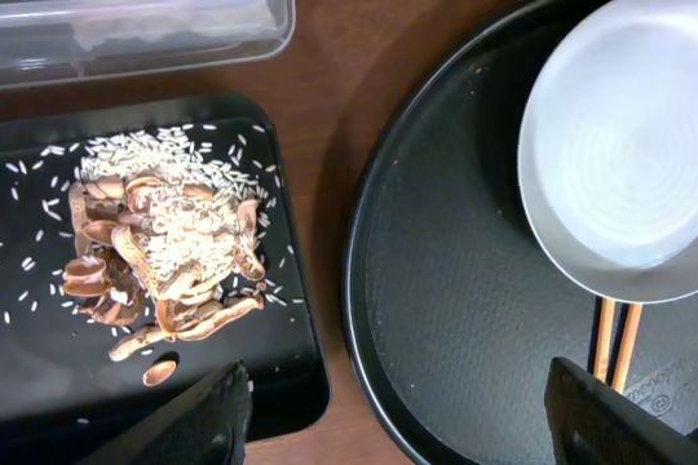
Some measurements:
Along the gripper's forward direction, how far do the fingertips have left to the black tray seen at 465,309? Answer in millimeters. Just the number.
159
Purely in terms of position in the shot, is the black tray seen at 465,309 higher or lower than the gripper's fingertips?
higher
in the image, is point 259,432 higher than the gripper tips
no
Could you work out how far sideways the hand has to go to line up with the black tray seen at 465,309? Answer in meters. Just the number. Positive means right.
0.04
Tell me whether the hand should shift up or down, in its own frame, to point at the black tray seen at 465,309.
down
